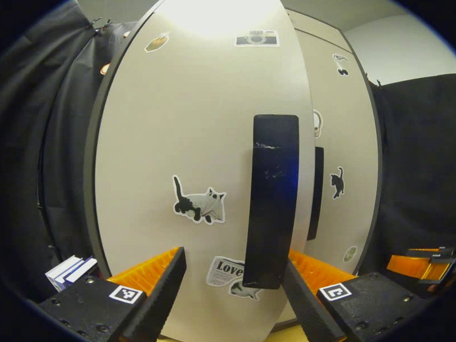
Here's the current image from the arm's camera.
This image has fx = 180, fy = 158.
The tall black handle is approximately 3 cm in width.
